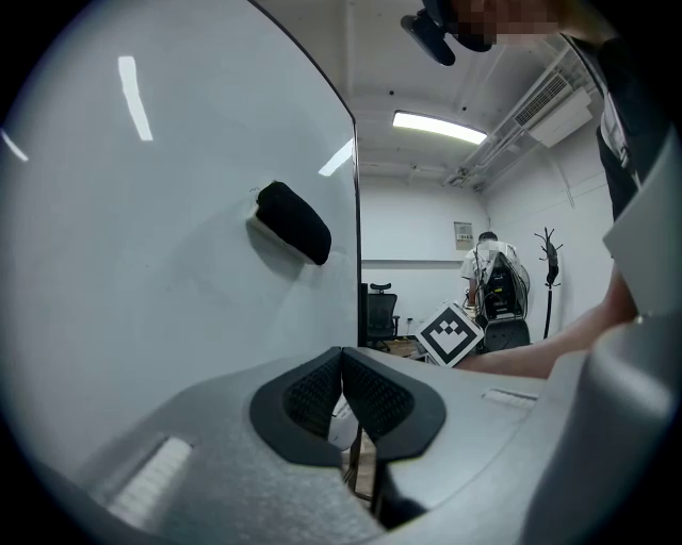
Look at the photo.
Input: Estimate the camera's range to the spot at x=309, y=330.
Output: ~0.238 m
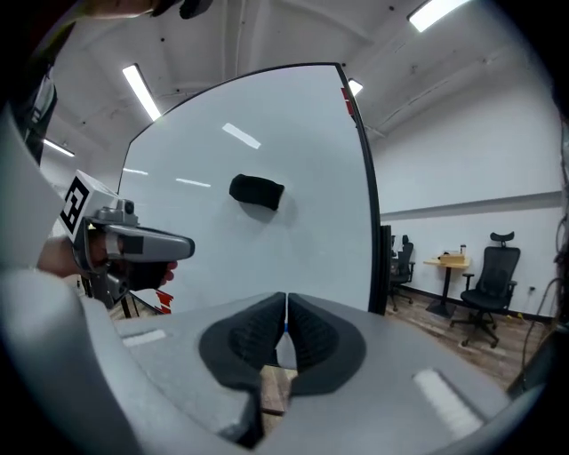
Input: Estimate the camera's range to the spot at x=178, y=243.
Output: ~0.125 m
